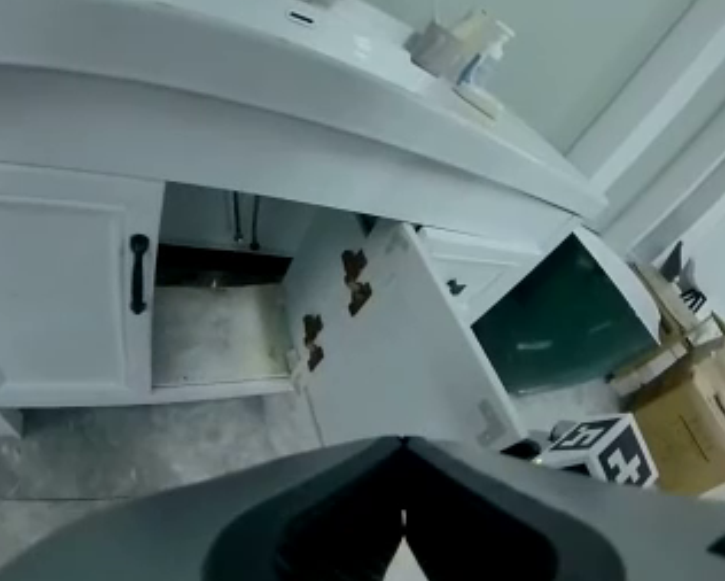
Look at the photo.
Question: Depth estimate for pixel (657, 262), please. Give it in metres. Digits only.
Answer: 2.244

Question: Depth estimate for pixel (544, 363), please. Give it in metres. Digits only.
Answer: 1.034

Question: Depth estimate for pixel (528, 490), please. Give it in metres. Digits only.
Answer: 0.070

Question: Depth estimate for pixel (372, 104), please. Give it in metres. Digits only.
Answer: 0.254

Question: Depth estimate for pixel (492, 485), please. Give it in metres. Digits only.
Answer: 0.075

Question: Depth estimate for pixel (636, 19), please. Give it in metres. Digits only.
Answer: 0.820

